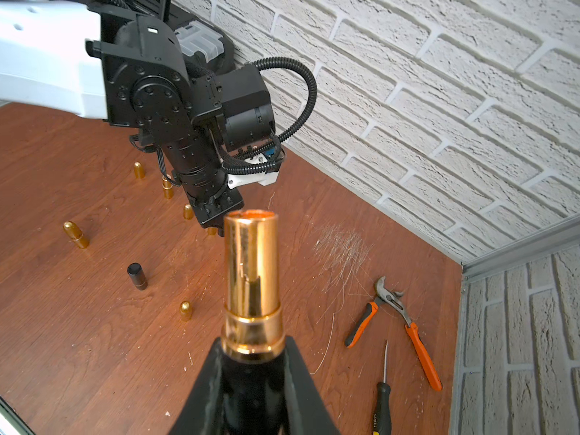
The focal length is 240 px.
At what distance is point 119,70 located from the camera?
6.25 inches

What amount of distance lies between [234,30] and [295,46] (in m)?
0.175

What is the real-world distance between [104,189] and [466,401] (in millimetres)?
834

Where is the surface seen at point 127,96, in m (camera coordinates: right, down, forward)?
(-0.126, -0.087, 0.172)

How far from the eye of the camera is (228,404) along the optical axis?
66mm

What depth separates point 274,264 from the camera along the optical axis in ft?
0.226

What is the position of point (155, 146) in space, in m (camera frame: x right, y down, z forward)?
(-0.141, -0.069, 0.238)

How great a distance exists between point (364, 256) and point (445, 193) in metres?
0.237

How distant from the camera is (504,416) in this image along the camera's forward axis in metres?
0.472

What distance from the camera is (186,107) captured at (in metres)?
0.205

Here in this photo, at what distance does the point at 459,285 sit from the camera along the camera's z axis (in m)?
0.657

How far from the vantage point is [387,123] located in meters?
0.586

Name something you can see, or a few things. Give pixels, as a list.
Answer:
- gold lipstick (250, 271)

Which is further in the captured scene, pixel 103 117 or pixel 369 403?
pixel 369 403

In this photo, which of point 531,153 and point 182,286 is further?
point 531,153

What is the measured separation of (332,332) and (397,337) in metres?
0.144

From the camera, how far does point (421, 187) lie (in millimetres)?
645
